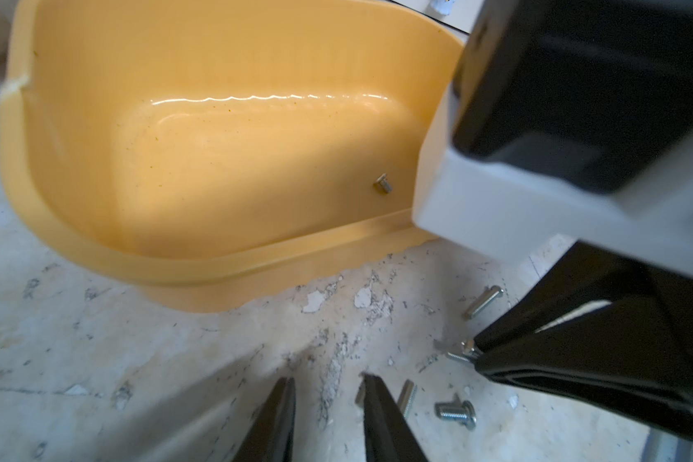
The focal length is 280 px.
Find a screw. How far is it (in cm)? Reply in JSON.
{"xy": [458, 411], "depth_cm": 13.5}
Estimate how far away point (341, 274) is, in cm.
15.8
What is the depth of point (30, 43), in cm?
9.4
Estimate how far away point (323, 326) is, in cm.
14.1
